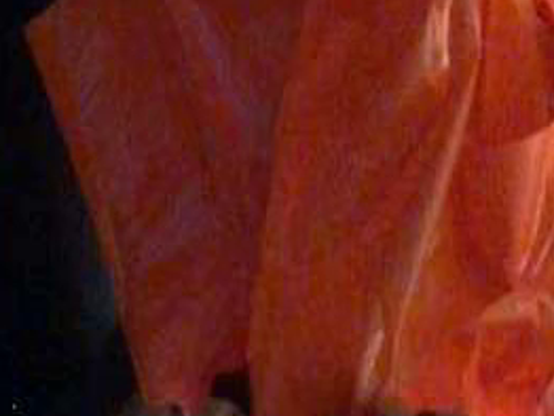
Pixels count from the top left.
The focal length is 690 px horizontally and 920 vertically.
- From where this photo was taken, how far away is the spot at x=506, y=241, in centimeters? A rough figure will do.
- Looks like 20 cm.
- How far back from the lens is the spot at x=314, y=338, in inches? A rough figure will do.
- Approximately 7 in.
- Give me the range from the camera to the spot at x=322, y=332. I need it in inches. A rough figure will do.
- Approximately 7 in.
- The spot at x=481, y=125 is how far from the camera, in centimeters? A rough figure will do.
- The depth is 20 cm.
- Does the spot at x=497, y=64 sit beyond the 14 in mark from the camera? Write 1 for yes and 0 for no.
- 0
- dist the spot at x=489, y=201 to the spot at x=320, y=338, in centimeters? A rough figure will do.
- Approximately 6 cm.
